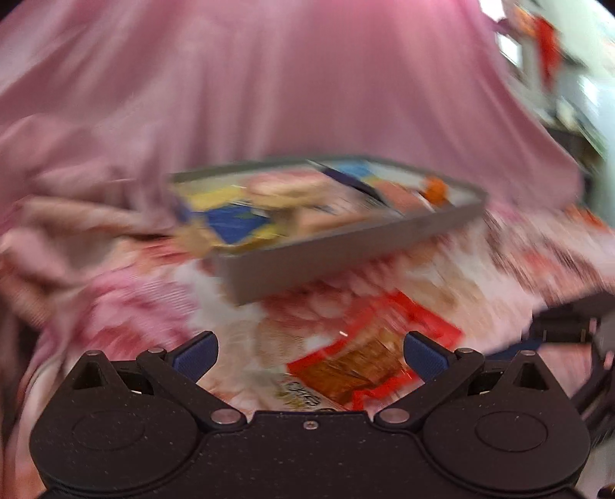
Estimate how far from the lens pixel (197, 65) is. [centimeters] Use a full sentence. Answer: Relative to the camera, pixel (197, 65) sits at a depth of 34.7 centimeters.
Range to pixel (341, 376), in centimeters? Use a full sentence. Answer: As far as I can tell, pixel (341, 376) is 18.9 centimeters from the camera.
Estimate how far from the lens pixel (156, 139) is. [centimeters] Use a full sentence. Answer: Pixel (156, 139) lies at roughly 34.3 centimeters from the camera.
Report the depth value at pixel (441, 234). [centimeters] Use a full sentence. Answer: Pixel (441, 234) appears at a camera distance of 29.9 centimeters.
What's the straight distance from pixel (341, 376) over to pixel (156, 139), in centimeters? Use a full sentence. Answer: distance from pixel (341, 376) to pixel (156, 139) is roughly 38.7 centimeters
